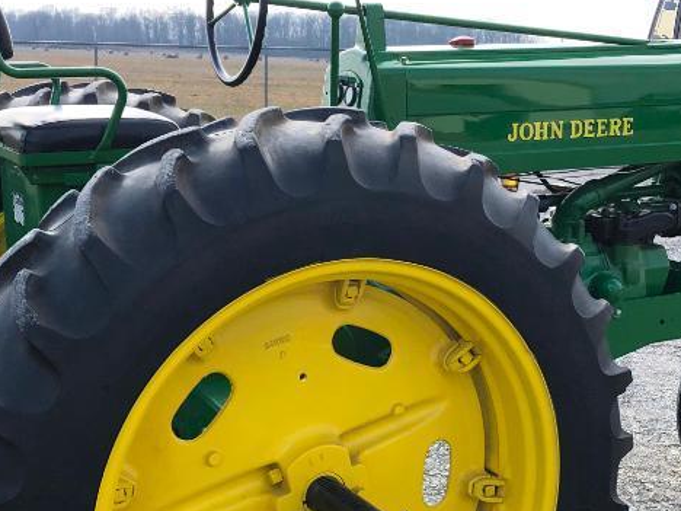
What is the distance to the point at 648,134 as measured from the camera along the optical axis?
3.31 m

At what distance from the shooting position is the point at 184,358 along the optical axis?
1944 mm

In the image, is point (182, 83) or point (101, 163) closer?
point (101, 163)

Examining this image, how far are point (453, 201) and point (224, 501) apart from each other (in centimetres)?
73

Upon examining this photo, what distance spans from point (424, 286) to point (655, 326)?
1.54 m

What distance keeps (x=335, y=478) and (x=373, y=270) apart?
1.50 feet

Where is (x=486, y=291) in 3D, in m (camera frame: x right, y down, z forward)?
(0.28, 0.07, 2.15)

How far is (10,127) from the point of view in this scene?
9.18 ft

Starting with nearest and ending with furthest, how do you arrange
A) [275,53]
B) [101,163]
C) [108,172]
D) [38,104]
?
1. [108,172]
2. [101,163]
3. [38,104]
4. [275,53]

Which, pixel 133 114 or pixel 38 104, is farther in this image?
pixel 38 104

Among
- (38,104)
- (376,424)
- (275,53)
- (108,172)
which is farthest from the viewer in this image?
(275,53)

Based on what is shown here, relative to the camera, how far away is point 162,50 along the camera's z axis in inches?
590

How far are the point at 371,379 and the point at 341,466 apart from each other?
191mm

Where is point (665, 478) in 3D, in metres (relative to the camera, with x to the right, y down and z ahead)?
(1.17, 0.80, 4.02)

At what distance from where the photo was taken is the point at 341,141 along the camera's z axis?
2.01 metres

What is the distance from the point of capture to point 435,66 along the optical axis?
3.11m

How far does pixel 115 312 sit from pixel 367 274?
475 millimetres

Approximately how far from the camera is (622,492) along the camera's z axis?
387 cm

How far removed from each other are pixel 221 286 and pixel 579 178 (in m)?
2.11

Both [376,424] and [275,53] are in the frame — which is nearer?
[376,424]

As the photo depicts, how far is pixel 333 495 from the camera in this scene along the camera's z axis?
7.16 feet

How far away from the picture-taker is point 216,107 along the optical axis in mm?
28150

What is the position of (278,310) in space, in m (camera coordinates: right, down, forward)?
(-0.12, 0.11, 2.22)
